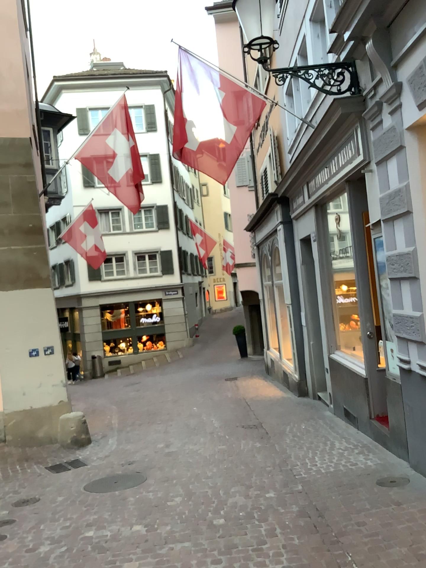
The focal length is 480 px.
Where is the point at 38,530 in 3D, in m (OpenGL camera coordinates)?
(-1.45, -2.11, -3.98)

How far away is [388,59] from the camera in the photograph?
4.00 m

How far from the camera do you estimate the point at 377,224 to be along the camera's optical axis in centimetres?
449

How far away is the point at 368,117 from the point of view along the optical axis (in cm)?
452

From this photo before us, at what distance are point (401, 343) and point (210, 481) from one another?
228 cm

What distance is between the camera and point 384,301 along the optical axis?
468 cm

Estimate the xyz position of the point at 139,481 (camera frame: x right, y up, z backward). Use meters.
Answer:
(-0.75, -2.11, -4.94)

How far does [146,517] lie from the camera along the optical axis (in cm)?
402

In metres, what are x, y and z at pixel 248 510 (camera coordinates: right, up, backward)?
(0.30, -1.92, -3.95)

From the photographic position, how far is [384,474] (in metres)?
4.40

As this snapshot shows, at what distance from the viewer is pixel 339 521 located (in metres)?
3.58

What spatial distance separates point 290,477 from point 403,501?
1.15 m

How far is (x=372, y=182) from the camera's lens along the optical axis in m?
4.53

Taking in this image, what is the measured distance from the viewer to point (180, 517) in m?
3.94
